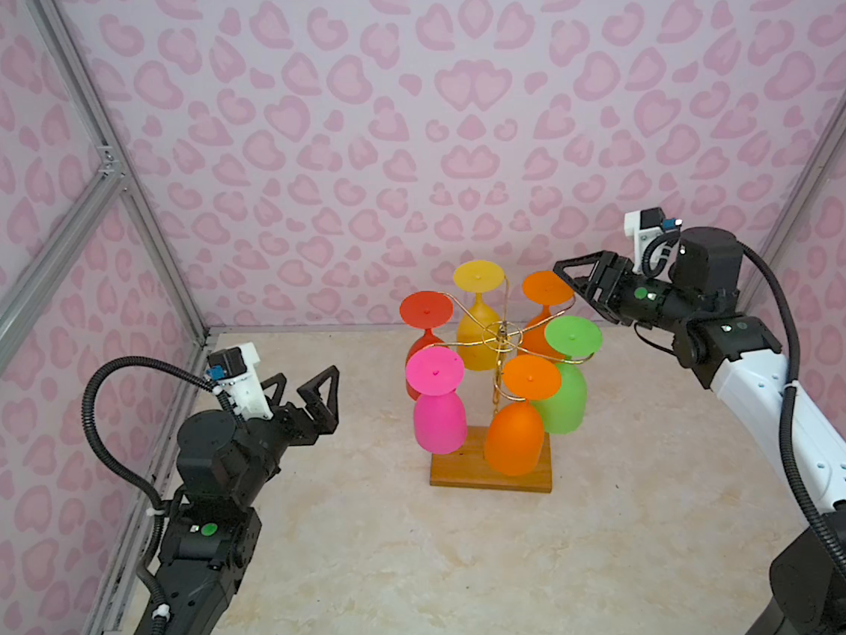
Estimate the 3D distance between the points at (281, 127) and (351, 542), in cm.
69.7
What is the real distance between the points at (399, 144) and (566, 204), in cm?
32.6
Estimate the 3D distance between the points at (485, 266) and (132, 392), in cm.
68.7
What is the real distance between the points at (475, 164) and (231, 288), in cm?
56.9
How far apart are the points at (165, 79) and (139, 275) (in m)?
0.35
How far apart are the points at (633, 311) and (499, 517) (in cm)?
43.1
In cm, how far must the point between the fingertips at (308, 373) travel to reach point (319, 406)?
10.0
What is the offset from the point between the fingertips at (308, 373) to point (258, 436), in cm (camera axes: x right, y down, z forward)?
-3.4, 7.2, -10.1
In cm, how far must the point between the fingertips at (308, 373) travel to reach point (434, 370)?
16.8
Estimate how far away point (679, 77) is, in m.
0.88
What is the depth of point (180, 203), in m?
1.03
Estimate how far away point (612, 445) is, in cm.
104.4
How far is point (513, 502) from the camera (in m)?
0.97
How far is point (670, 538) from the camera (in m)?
0.93
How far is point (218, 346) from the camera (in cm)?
121.1
